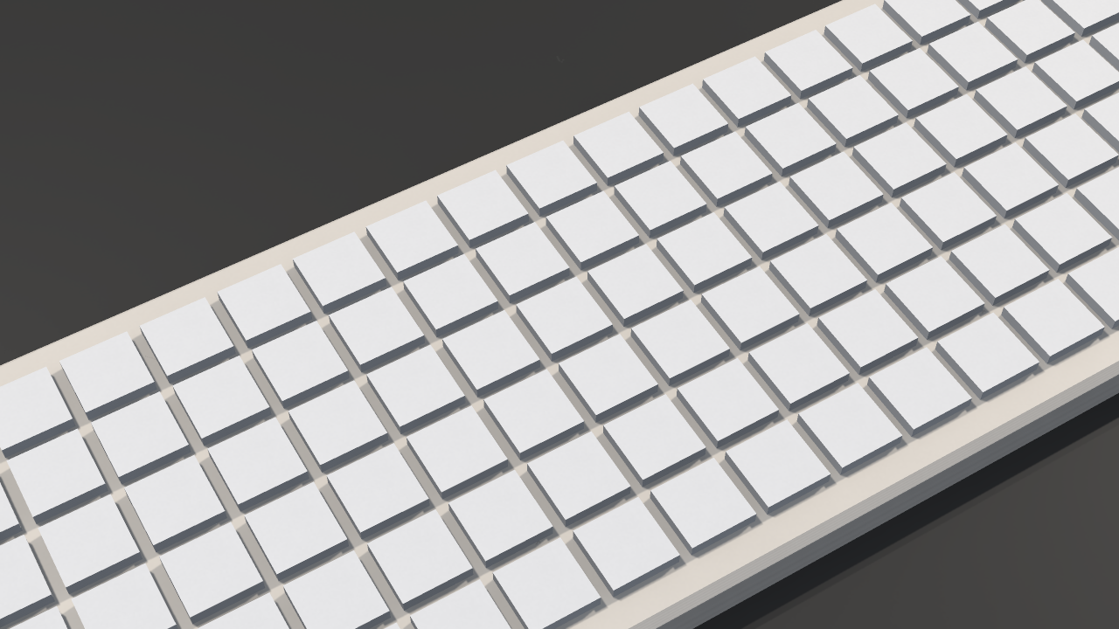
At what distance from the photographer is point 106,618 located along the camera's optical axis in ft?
1.121

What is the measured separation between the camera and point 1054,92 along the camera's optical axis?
43.3cm

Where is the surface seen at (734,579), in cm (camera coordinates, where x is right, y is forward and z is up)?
(3.6, 35.2, -5.5)

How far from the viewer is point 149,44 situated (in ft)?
1.519

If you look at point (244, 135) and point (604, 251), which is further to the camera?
point (244, 135)

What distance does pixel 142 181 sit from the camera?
1.423 ft

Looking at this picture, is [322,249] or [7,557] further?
[322,249]

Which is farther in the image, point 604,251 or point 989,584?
point 604,251

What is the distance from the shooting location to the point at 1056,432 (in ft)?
1.273

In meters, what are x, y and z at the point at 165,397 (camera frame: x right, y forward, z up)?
(-0.087, 0.377, -0.018)

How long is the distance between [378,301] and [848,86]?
0.133 metres

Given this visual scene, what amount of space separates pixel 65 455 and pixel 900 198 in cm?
20.2

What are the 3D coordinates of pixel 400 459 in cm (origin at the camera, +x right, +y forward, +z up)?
(-3.4, 36.4, -3.1)

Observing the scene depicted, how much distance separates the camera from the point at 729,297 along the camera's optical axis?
1.279 feet

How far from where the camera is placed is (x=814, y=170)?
0.413 m

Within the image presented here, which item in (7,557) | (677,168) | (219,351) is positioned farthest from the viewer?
(677,168)

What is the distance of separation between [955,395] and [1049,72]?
0.347 ft

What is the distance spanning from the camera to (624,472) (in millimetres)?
366

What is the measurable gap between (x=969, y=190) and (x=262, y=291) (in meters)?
0.169

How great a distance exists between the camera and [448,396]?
1.226 ft

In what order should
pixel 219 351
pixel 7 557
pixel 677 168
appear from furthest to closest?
1. pixel 677 168
2. pixel 219 351
3. pixel 7 557

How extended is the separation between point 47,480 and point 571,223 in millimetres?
131

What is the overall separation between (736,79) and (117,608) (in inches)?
7.83
